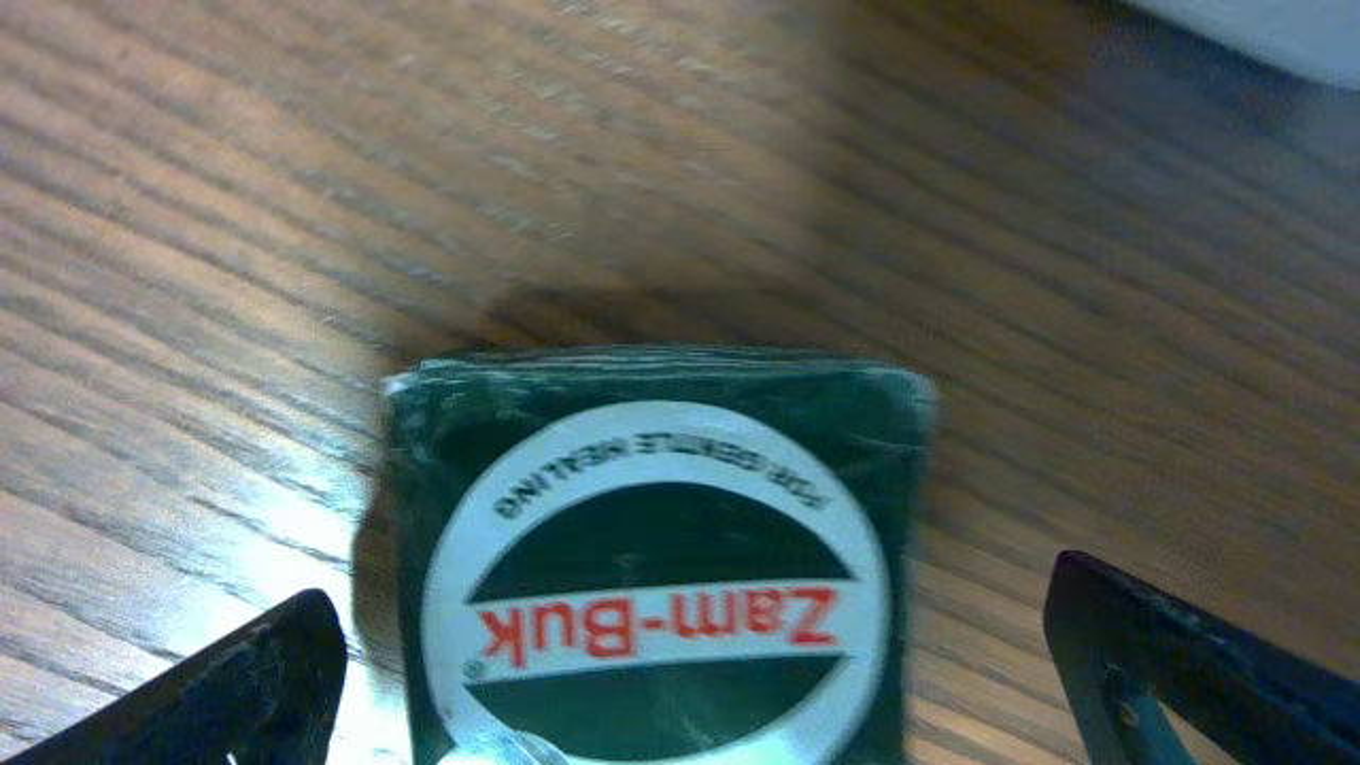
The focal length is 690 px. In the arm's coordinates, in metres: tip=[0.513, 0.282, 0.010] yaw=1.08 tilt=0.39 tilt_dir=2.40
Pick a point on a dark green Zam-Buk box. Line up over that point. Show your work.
Dark green Zam-Buk box: pixel (659, 491)
Where the gripper would land: (672, 632)
Gap right in the image ≈ -0.003 m
Gap up in the image ≈ 0.022 m
Image right, in the arm's axes = (cos(yaw), sin(yaw)) = (cos(1.08), sin(1.08)) = (0.471, 0.882)
Image up, in the arm's axes = (-sin(yaw), cos(yaw)) = (-0.882, 0.471)
Move = gap right × image right + gap up × image up = -0.003 × (0.471, 0.882) + 0.022 × (-0.882, 0.471) = (-0.021, 0.008) m
Goal = tip + move = (0.513, 0.282) + (-0.021, 0.008) = (0.492, 0.290) m
Distance to move = √((-0.021)² + 0.008²) = 0.022 m
Lined up to begin with (within 0.02 m)? 0.022 ≥ 0.02, so no
